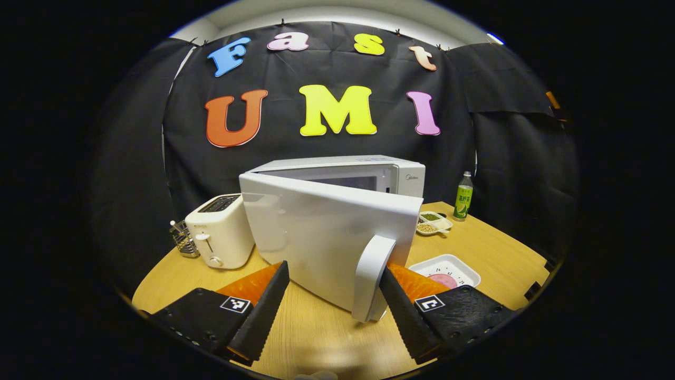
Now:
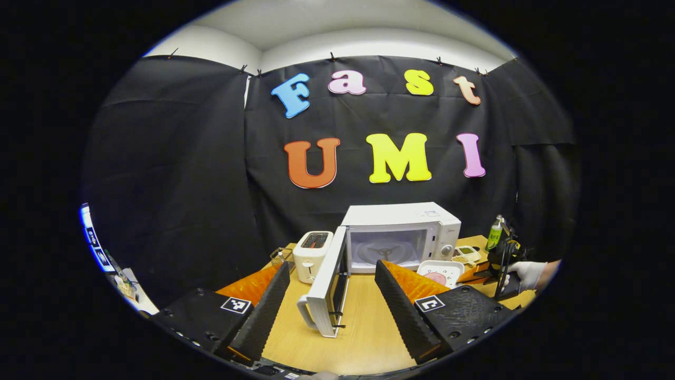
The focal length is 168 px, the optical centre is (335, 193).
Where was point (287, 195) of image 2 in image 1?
[202, 157]
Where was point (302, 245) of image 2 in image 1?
[202, 210]
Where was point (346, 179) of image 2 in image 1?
[272, 134]
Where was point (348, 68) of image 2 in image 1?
[295, 30]
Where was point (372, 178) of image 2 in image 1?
[304, 130]
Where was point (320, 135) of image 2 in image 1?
[246, 89]
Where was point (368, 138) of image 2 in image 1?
[301, 89]
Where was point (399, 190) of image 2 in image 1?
[337, 145]
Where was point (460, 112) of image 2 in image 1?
[412, 74]
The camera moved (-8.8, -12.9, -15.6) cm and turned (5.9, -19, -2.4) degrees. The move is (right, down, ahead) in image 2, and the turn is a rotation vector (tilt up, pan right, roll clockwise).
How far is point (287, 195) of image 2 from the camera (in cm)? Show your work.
Same point in image 1: (202, 157)
Lens distortion: too large to triangulate
Estimated depth ≈ 86.4 cm
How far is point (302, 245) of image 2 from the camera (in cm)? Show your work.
Same point in image 1: (202, 210)
Lens distortion: too large to triangulate
Estimated depth ≈ 53.5 cm
